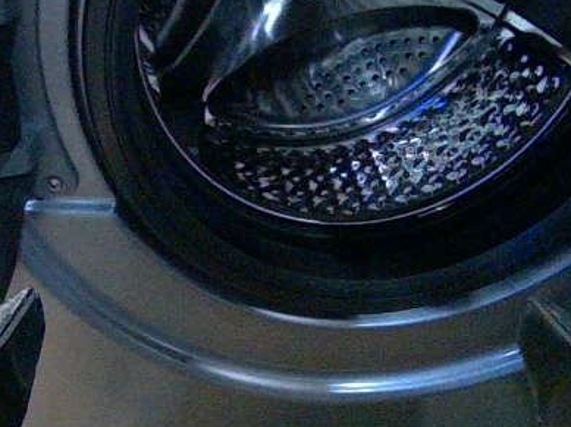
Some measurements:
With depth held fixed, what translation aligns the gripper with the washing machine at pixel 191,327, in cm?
3.3 to the left and 23.9 down
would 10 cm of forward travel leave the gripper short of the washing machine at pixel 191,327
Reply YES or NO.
YES
